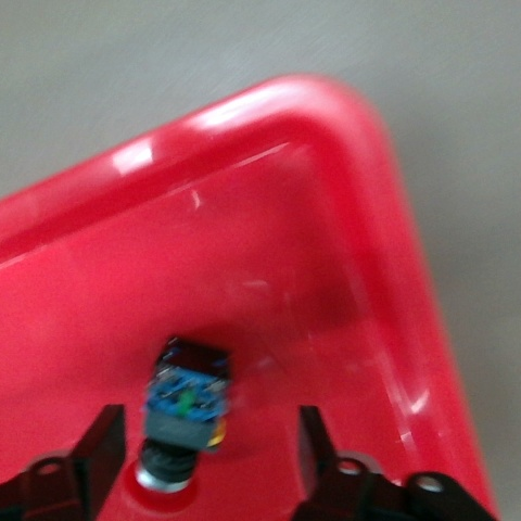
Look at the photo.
how far should the hand go to the side and up or down to be in front of the red tray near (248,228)
In inches, please. I'd say 0.6 inches right and 3.0 inches up.
How far must you still advance to be level with the red tray? In inches, please. The red tray: 1.3 inches.
